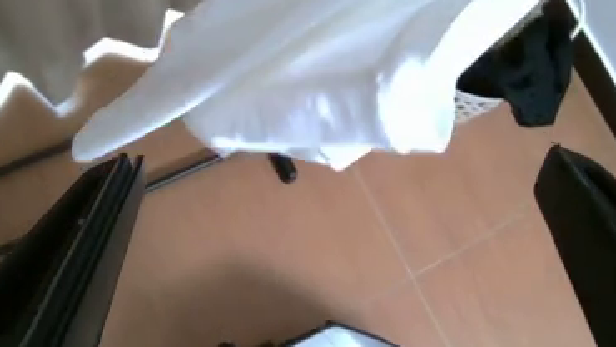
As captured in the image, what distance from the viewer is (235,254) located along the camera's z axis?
126.8 centimetres

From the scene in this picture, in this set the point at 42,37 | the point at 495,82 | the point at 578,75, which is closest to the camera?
the point at 42,37

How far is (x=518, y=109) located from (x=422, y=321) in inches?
21.80

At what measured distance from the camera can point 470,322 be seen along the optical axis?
1.368 m

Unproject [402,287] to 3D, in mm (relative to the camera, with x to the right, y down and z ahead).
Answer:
(234, 285, 1350)

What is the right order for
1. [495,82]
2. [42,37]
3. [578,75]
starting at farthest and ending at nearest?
[578,75], [495,82], [42,37]

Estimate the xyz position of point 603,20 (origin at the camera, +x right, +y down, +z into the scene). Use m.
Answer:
(0.846, -0.436, 1.575)

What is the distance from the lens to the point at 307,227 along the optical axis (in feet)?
4.371

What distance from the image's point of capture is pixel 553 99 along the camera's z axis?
1.205 meters

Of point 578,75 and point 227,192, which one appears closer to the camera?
point 227,192

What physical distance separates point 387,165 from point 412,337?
440mm

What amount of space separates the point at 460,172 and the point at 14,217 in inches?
43.56

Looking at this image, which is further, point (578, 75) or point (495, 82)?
point (578, 75)

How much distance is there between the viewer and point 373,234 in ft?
4.505

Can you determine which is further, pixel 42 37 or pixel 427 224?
pixel 427 224

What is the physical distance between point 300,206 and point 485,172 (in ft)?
1.780

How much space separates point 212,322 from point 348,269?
352 millimetres

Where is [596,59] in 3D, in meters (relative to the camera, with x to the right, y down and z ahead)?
(0.858, -0.339, 1.632)

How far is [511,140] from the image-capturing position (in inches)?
61.72

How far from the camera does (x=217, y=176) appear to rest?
1.309 meters

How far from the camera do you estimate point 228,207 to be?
1.295m

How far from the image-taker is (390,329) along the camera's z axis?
1.311 m

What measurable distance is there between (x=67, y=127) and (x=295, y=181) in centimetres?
54.8
